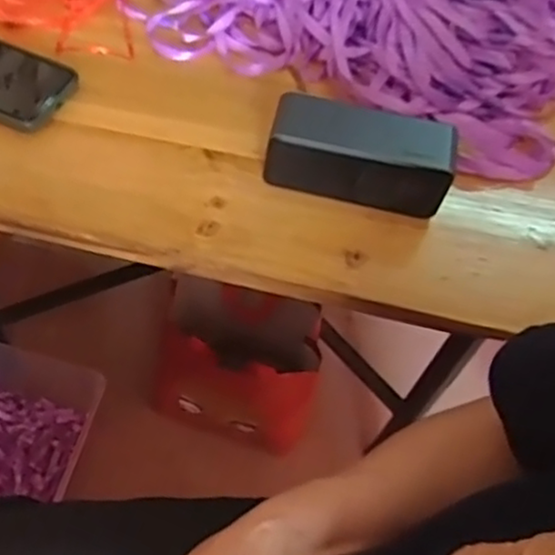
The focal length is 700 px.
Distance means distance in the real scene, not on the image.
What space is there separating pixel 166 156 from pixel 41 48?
0.16 meters

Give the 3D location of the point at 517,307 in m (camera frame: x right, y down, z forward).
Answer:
(0.165, 0.022, 0.508)

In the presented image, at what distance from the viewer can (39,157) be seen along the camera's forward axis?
1.697 ft

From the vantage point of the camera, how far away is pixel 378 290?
0.49m

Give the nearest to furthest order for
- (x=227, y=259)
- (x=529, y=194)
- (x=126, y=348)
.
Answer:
1. (x=227, y=259)
2. (x=529, y=194)
3. (x=126, y=348)

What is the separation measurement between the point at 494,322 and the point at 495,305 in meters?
0.02

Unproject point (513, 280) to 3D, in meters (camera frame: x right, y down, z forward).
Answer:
(0.166, 0.003, 0.521)

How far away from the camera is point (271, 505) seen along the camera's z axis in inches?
15.67

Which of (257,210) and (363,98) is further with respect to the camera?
(363,98)

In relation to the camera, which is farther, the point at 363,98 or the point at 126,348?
the point at 126,348

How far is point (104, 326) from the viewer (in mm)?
1443

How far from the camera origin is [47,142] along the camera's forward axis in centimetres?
52.8

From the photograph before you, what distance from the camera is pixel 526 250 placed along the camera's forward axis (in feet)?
1.75

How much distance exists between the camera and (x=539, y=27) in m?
0.63

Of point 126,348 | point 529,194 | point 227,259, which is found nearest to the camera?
point 227,259

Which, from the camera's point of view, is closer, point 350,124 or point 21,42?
point 350,124

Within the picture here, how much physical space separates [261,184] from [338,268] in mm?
91

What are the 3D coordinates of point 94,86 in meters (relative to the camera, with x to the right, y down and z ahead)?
(-0.153, -0.158, 0.568)

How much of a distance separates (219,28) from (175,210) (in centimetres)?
19.7

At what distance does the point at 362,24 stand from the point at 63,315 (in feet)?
3.31

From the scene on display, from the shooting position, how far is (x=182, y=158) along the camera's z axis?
0.54m

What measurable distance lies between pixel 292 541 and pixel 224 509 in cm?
18.0

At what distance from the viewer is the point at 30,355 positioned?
3.632ft
